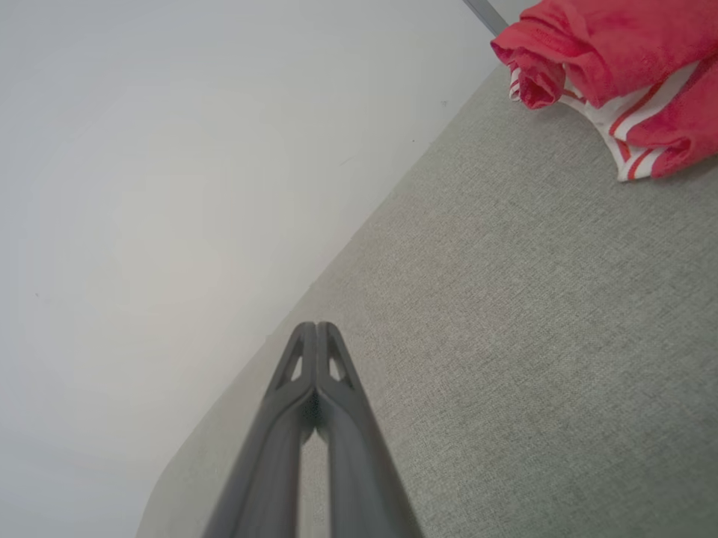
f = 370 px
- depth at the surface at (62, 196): 20 inches.
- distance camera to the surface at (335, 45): 19 inches.
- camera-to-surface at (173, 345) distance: 27 inches.
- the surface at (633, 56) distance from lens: 7 inches.
